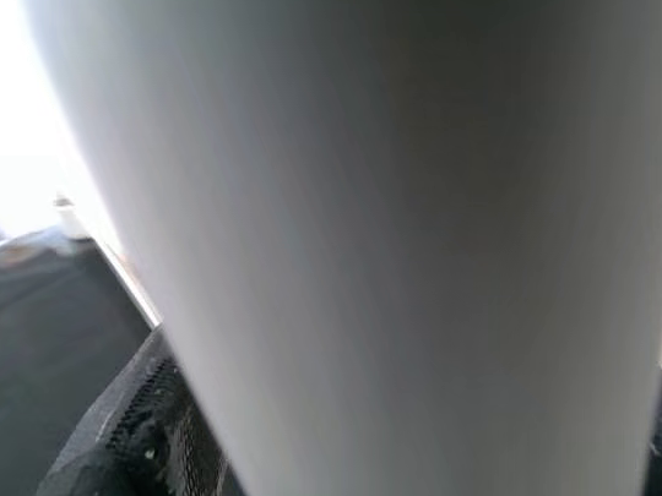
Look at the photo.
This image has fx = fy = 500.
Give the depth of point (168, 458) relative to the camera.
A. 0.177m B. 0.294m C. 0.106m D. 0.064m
D
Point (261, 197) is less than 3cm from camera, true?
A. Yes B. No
B
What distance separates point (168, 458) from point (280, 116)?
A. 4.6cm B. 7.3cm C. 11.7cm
A
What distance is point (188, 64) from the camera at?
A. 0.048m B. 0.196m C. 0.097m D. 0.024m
A
